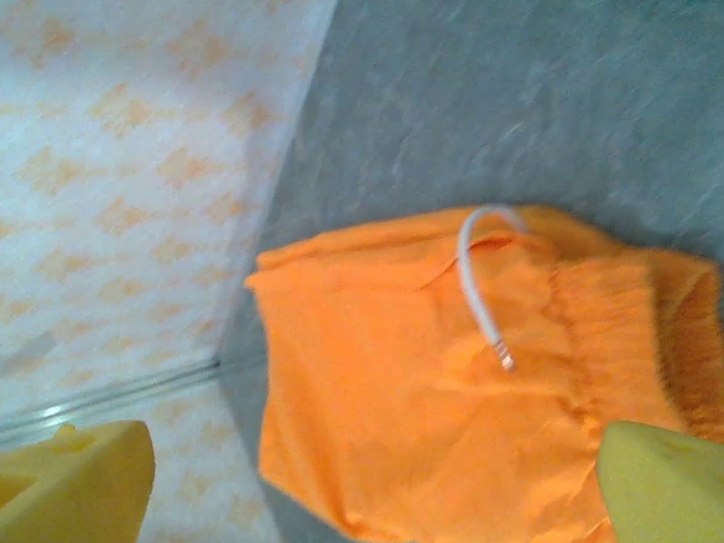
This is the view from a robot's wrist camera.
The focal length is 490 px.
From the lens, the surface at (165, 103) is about 47 cm away.
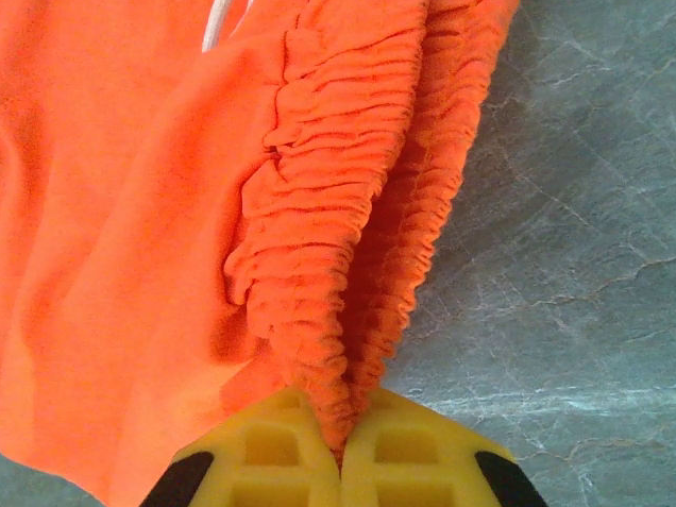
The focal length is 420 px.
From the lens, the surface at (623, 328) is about 13 cm away.
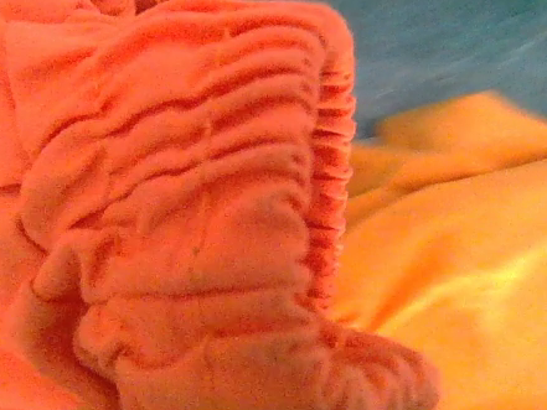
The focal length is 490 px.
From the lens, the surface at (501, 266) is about 22 cm away.
